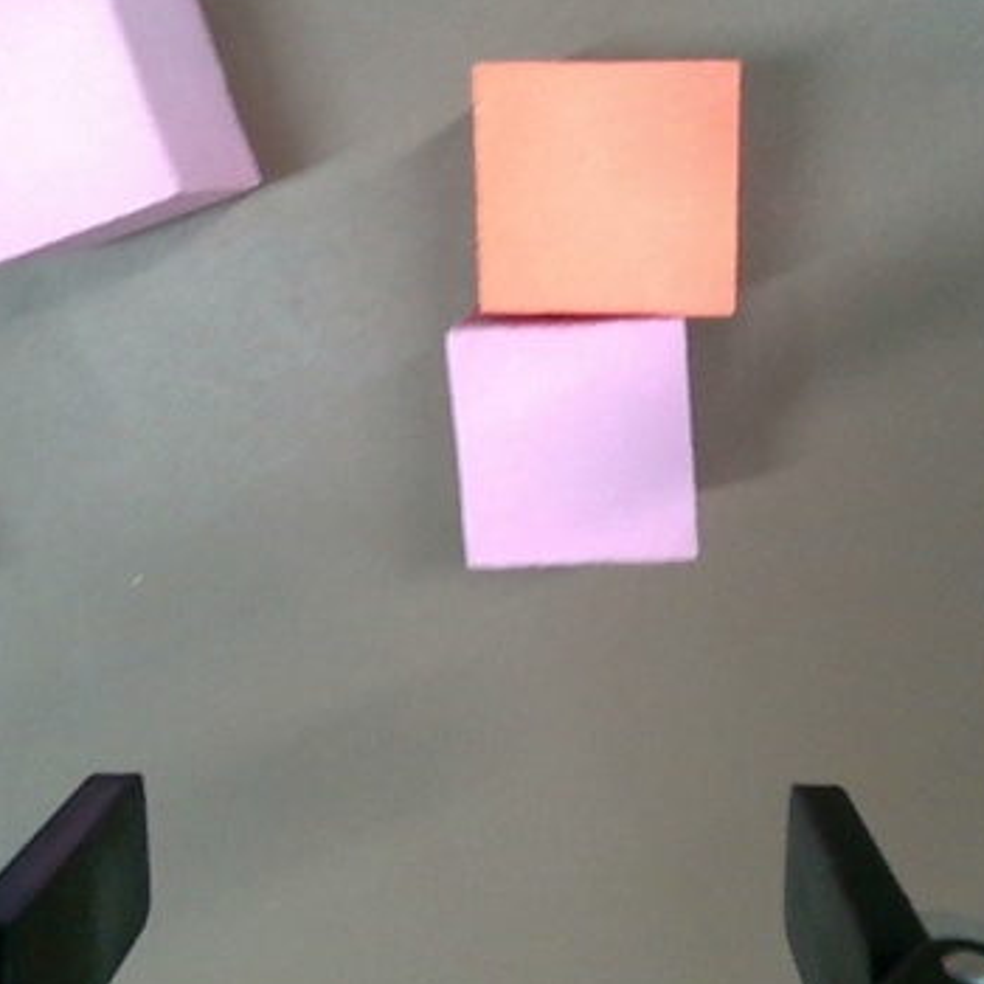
<question>Is it left or right that the pink block at (x=63, y=91) needs to move in order to be horizontally centred in the image?</question>
<answer>right</answer>
<question>If you had to move the orange block at (x=605, y=156) by hand to line it up with the gripper, which sideways direction in the image would you move it?</question>
<answer>left</answer>
